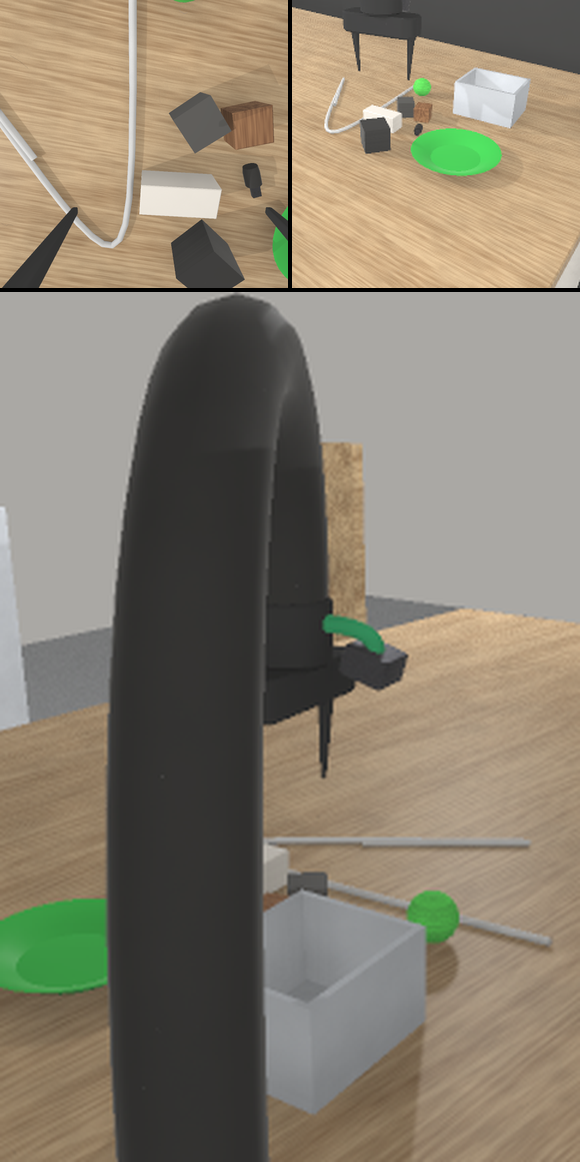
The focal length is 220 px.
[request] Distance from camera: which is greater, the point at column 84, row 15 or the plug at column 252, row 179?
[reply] The plug at column 252, row 179
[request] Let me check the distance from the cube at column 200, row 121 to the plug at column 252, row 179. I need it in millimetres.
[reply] Approximately 82 mm
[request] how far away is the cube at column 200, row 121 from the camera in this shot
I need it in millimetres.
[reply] Approximately 161 mm
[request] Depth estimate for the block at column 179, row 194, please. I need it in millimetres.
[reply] Approximately 181 mm
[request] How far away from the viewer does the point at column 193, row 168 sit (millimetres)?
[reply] Approximately 207 mm
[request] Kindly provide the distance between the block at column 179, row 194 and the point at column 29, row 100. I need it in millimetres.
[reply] Approximately 153 mm
